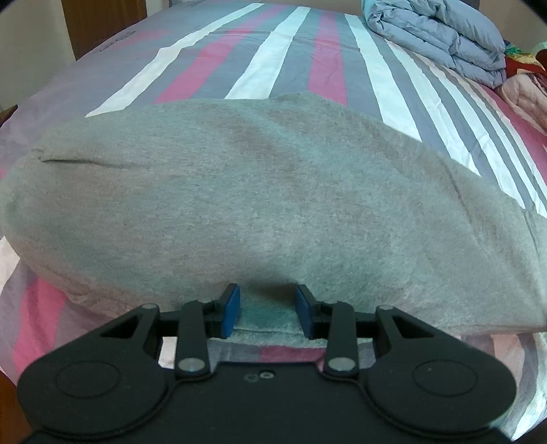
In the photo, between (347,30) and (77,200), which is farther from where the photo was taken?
(347,30)

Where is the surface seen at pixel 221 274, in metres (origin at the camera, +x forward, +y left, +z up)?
(0.162, 0.032, -0.028)

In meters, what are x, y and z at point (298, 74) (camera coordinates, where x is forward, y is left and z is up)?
(0.343, -0.045, 0.251)

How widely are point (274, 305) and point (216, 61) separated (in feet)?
1.362

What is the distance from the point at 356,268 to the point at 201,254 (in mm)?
109

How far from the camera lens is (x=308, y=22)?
58.1 cm

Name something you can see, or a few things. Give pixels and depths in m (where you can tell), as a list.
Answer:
- grey fleece pants (267,205): 0.188 m
- folded blue-grey quilt (441,38)
- bed sheet (291,58): 0.382 m

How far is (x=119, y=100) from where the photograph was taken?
0.977 feet

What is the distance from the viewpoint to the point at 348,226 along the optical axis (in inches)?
7.25

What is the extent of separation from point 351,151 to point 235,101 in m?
0.143

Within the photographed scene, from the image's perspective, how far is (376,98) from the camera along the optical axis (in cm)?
32.3

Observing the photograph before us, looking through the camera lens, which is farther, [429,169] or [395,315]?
[429,169]

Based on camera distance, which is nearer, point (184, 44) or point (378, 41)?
point (184, 44)

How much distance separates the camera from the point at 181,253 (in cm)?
16.6

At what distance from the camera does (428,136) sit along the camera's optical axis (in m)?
0.288

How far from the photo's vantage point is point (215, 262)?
6.50 inches

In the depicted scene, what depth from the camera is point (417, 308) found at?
0.527 feet

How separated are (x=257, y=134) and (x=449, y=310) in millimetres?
233
